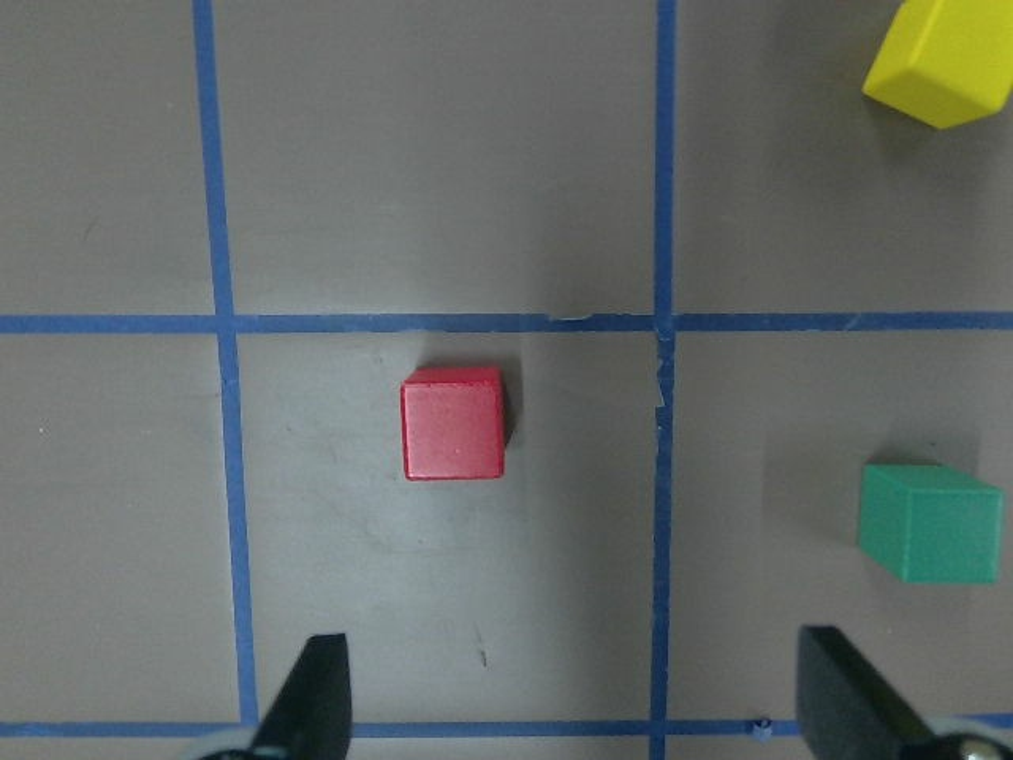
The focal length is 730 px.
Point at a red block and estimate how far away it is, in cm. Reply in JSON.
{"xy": [451, 404], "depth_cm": 35.6}
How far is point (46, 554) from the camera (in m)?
0.421
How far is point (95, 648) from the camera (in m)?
0.430
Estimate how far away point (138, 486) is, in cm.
41.6
